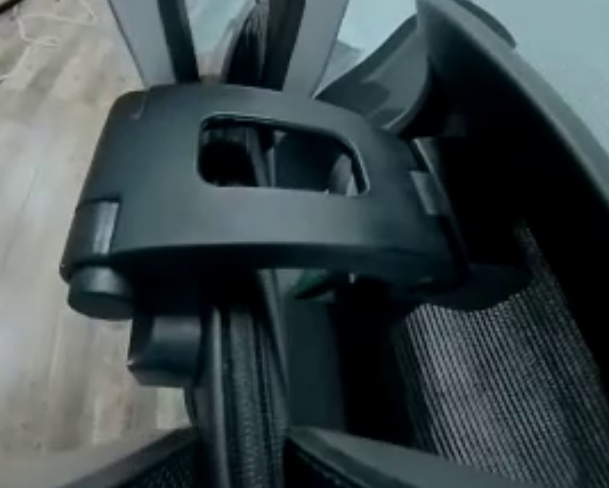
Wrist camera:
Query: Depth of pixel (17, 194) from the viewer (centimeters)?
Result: approx. 90.9cm
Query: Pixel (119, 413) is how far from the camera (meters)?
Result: approx. 0.806m
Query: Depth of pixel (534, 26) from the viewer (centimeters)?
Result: approx. 100.4cm
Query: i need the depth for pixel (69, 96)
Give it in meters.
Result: approx. 1.232m
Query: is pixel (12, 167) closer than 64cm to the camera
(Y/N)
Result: N
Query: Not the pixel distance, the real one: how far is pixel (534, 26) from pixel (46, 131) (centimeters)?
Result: approx. 181.1cm
